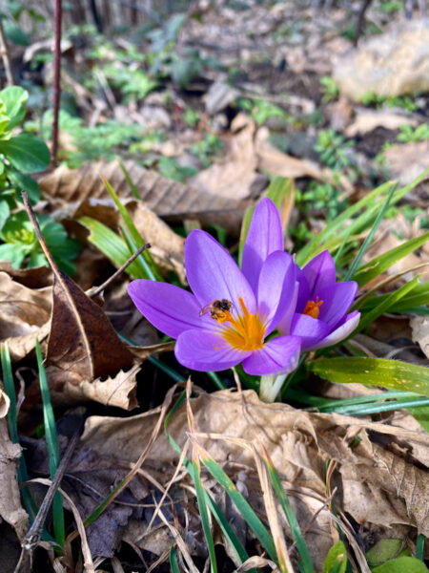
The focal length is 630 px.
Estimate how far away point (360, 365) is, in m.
0.21
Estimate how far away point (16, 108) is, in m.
0.23
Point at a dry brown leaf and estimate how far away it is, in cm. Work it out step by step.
Pixel: (148, 188)
Edges: (43, 177), (243, 209)
Apparent size = sqrt((243 - 43)**2 + (209 - 177)**2) = 203 px
True size ~ 10.2 cm
Depth = focal length * true size / apparent size = 630 * 10.2 / 203 = 31.7 cm
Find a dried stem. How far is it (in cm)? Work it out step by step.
Pixel: (48, 498)
Edges: (17, 570), (84, 415)
Apparent size = sqrt((84 - 17)**2 + (570 - 415)**2) = 169 px
True size ~ 4.9 cm
Depth = focal length * true size / apparent size = 630 * 4.9 / 169 = 18.3 cm
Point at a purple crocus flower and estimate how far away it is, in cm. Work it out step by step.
Pixel: (228, 302)
Edges: (174, 351), (283, 252)
Apparent size = sqrt((283 - 174)**2 + (351 - 252)**2) = 147 px
True size ~ 4.6 cm
Depth = focal length * true size / apparent size = 630 * 4.6 / 147 = 19.7 cm
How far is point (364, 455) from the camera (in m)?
0.21
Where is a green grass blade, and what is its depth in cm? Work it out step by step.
Pixel: (51, 447)
Edges: (37, 338), (62, 544)
Apparent size = sqrt((62 - 37)**2 + (544 - 338)**2) = 208 px
True size ~ 6.6 cm
Depth = focal length * true size / apparent size = 630 * 6.6 / 208 = 20.0 cm
